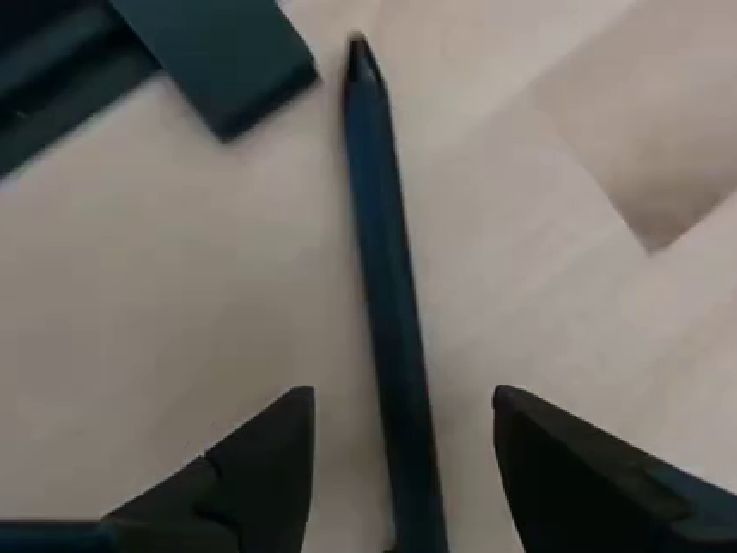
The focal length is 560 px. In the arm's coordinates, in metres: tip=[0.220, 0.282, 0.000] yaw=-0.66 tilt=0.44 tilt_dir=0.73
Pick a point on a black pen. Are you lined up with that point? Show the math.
Black pen: pixel (390, 346)
Going straight down, the gripper lands at: (403, 405)
Error right in the image ≈ -0.002 m
Error up in the image ≈ 0.011 m
Image right, in the arm's axes = (cos(yaw), sin(yaw)) = (cos(-0.66), sin(-0.66)) = (0.790, -0.613)
Image up, in the arm's axes = (-sin(yaw), cos(yaw)) = (0.613, 0.790)
Move = error right * image right + error up * image up = -0.002 * (0.790, -0.613) + 0.011 * (0.613, 0.790) = (0.005, 0.010) m
Target = tip + move = (0.220, 0.282) + (0.005, 0.010) = (0.225, 0.292) m
Distance to move = sqrt(0.005^2 + 0.010^2) = 0.011 m
Lined up (within 0.02 m)? 0.011 < 0.02, so yes
